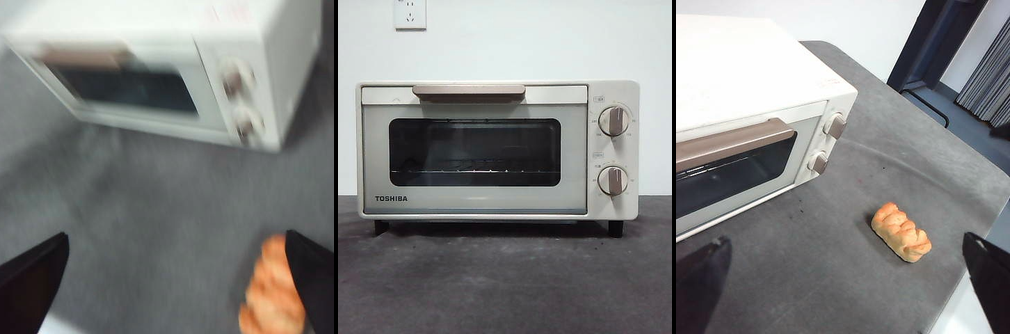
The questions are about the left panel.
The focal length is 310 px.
> Tell me if the bread at <273, 292> is further right than the fingers.
yes
> Should the arm shift up or down, in the image from its camera, to be aimed at the bread at <273, 292>?
down
> In the direction the gripper is pointing, how far off is the bread at <273, 292>?
123 mm
